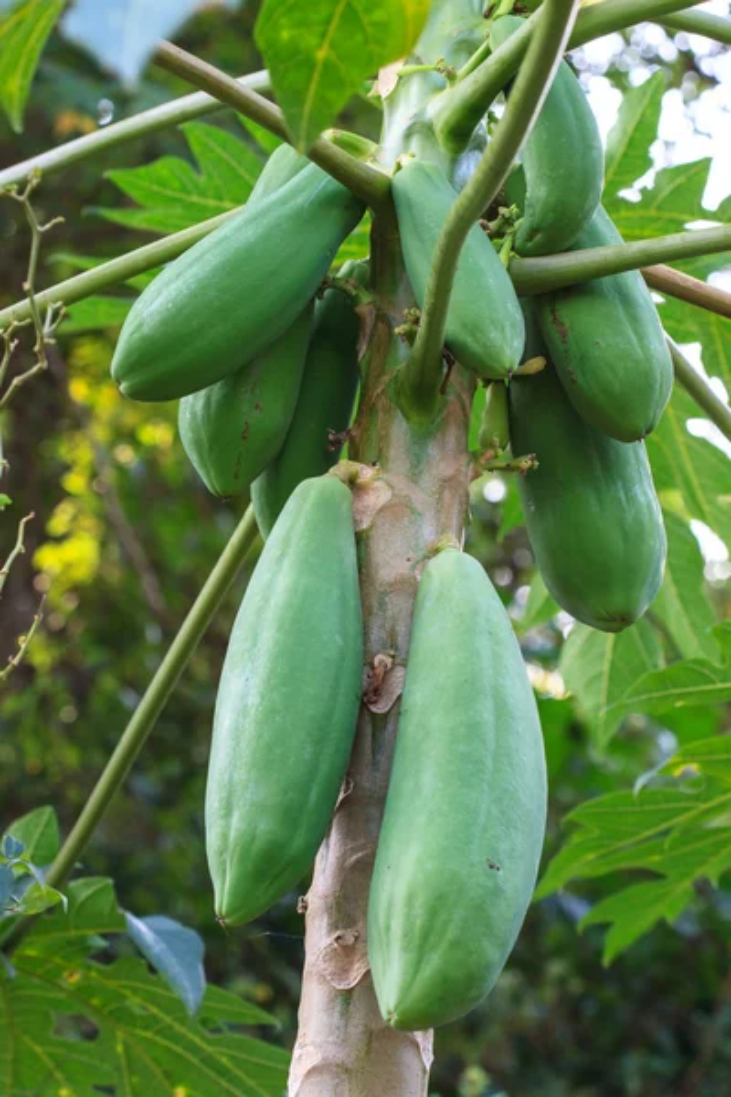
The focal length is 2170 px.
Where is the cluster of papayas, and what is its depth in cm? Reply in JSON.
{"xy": [309, 551], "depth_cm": 128.5}
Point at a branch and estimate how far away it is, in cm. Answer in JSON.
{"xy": [276, 123], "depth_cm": 133.5}
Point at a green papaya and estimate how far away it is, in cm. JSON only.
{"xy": [455, 805], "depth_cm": 115.9}
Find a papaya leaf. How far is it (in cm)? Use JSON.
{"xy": [187, 185], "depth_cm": 188.1}
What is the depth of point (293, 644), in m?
1.23
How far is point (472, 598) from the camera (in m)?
1.26
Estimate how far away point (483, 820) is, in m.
1.16
